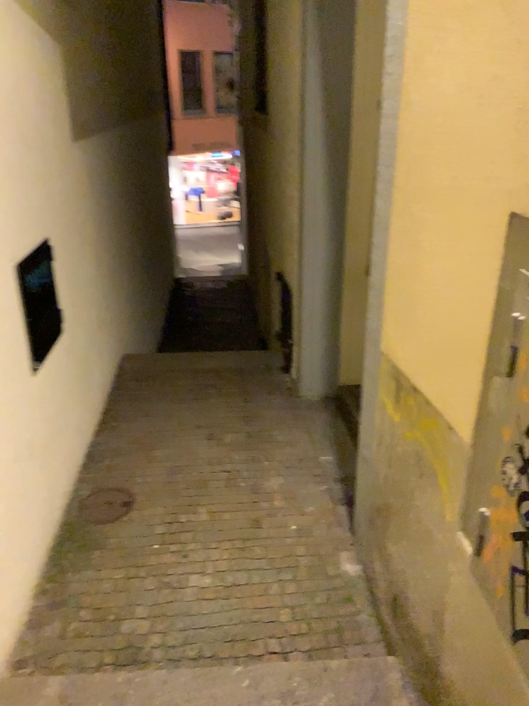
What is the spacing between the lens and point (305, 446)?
3.54m

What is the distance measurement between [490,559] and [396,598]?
0.94m

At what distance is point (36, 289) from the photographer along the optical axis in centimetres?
245

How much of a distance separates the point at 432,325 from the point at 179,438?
2.32 metres

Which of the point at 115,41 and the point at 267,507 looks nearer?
the point at 267,507

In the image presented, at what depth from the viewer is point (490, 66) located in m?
1.22

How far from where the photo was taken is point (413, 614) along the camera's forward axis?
1.87 m

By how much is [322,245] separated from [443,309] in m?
2.24

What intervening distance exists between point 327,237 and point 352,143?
1.90 feet

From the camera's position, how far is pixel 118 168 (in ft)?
14.8

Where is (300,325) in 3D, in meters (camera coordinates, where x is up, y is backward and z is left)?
(0.14, -4.09, -0.26)

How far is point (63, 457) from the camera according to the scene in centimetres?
292

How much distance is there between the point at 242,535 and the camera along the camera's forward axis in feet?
9.28

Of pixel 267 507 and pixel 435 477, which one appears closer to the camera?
pixel 435 477

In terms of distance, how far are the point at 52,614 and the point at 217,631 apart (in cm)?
69

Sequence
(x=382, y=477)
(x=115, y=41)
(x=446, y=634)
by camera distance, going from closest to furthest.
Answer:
(x=446, y=634) → (x=382, y=477) → (x=115, y=41)

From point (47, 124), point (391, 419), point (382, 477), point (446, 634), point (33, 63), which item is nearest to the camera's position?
point (446, 634)

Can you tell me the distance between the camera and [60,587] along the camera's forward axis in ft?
8.33

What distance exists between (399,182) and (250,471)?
192cm

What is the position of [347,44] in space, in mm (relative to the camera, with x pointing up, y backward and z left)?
(1672, -3264, -466)

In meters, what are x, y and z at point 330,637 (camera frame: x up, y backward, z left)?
(-1.11, -2.24, -0.26)

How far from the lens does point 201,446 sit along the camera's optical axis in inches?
140

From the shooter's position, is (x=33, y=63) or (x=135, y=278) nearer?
(x=33, y=63)
